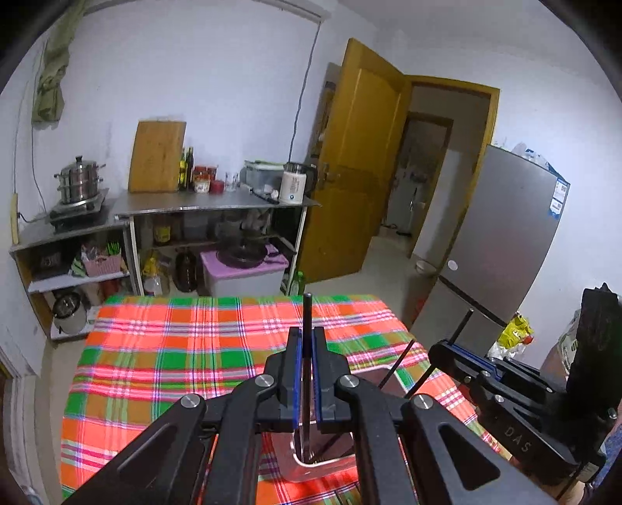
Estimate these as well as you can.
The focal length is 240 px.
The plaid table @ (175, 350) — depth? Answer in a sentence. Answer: The depth is 0.377 m.
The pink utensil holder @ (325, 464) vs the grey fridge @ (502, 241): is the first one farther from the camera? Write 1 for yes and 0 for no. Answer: 0
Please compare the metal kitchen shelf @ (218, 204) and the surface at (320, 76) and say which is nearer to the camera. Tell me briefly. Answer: Should be the metal kitchen shelf @ (218, 204).
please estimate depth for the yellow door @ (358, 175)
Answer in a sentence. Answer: The camera is 1.691 m from the yellow door @ (358, 175).
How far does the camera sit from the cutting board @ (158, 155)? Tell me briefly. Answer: Approximately 1.082 m.
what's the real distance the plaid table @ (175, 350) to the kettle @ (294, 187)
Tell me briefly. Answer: roughly 1.153 m
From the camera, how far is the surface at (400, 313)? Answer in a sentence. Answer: The camera is 1.921 m from the surface at (400, 313).
